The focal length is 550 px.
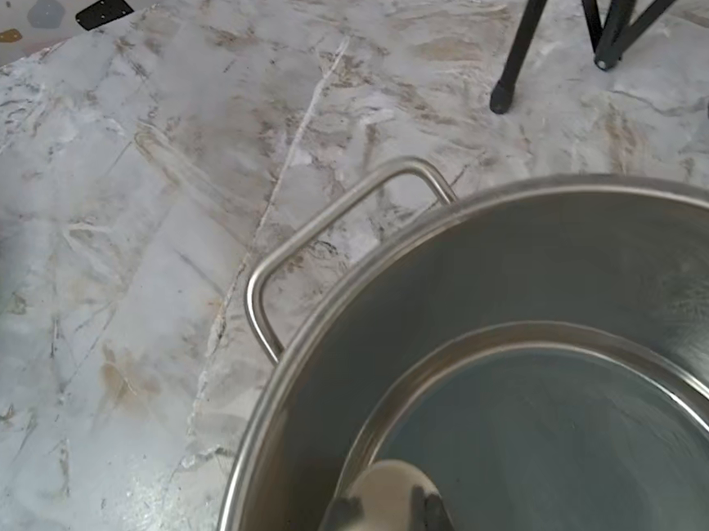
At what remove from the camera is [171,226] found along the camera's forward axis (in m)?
0.448

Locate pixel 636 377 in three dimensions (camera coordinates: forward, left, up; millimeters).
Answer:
(341, -177, -64)

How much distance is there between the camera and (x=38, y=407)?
40.5 centimetres

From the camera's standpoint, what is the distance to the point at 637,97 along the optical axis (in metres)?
0.424

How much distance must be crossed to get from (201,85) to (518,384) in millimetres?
368

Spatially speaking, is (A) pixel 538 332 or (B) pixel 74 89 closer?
(A) pixel 538 332

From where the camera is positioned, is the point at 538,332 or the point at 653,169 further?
the point at 653,169

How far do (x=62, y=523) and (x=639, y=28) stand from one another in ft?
1.644

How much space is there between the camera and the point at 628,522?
0.313 meters

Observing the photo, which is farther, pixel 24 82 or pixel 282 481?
pixel 24 82

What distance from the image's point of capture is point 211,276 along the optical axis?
0.423 metres

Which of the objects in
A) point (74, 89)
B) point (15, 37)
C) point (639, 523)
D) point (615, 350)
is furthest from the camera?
point (15, 37)

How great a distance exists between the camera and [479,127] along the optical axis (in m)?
0.438

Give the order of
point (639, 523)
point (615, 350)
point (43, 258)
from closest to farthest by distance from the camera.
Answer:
1. point (639, 523)
2. point (615, 350)
3. point (43, 258)

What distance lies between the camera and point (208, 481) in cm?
36.4

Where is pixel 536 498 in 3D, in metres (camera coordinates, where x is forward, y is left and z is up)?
(0.326, -0.107, -0.124)

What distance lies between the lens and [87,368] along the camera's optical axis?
0.410 m

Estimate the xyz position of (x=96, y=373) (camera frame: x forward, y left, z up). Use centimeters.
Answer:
(40.7, 17.9, -6.8)

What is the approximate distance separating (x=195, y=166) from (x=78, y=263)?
11.3 cm

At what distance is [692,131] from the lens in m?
0.404

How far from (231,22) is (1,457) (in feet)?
1.273

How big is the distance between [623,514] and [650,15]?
309mm

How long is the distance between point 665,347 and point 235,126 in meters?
0.365
